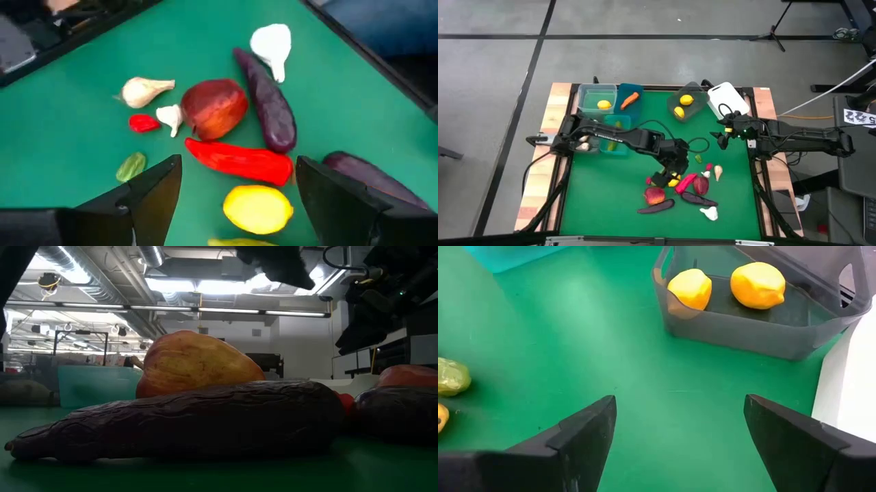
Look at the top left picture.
I'd like to know the width of the yellow lemon seen at (258,209). Use m. Just the number. 0.046
Do you know how wide the red apple seen at (214,114) is? Use m. Just the number. 0.072
Which is the far one, the yellow lemon seen at (258,209) or the red pepper seen at (239,158)? red pepper
In the real world, how long is the yellow lemon seen at (258,209)? Use m. Just the number. 0.067
